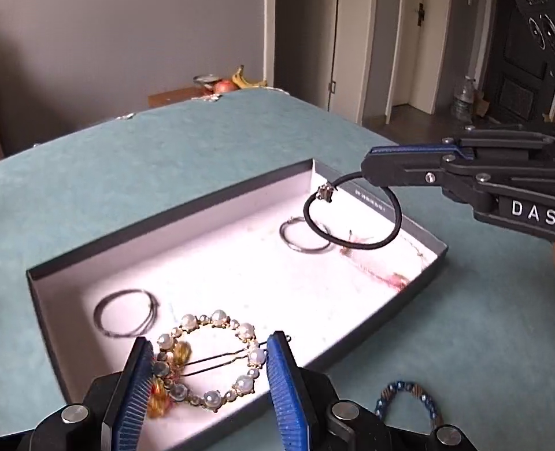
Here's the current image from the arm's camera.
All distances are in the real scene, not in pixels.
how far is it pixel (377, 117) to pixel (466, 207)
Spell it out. Ninety-seven inches
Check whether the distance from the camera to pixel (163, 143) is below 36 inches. Yes
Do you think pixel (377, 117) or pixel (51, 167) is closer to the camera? Pixel (51, 167)
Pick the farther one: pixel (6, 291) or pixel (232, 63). Pixel (232, 63)
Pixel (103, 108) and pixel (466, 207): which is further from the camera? Pixel (103, 108)
